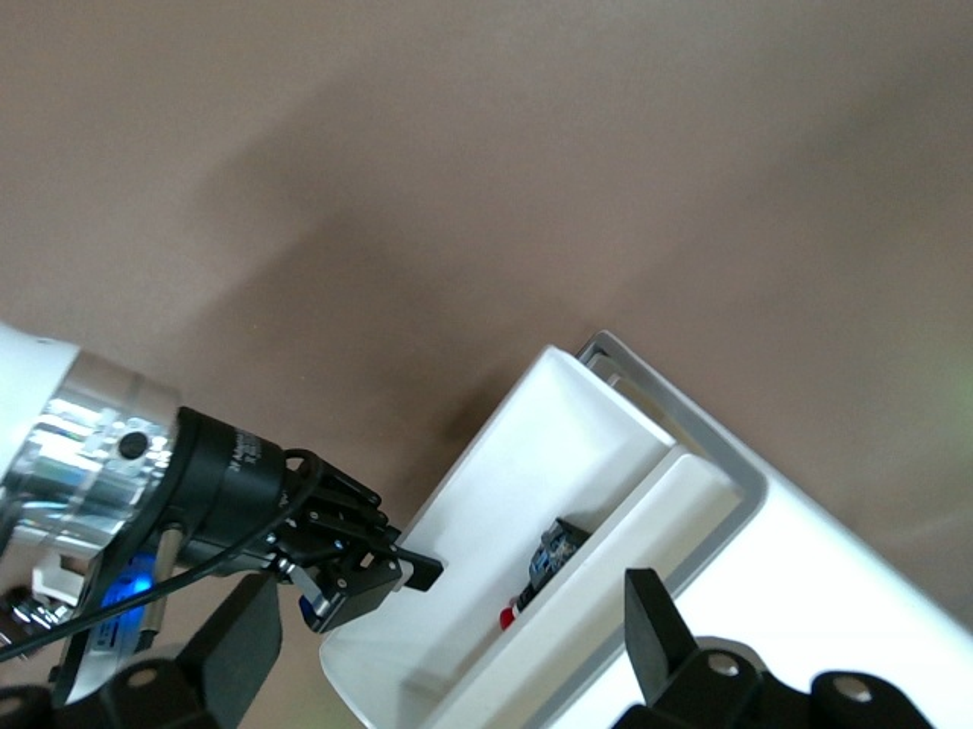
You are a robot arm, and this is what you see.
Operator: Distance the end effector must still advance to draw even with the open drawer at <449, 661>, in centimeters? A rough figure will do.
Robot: Roughly 23 cm
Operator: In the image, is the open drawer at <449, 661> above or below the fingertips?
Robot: Below
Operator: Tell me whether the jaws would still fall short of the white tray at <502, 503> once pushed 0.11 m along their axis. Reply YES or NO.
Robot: YES
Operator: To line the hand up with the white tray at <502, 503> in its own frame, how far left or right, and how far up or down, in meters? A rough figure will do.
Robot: 0.02 m right, 0.05 m down
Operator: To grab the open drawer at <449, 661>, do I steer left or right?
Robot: Left
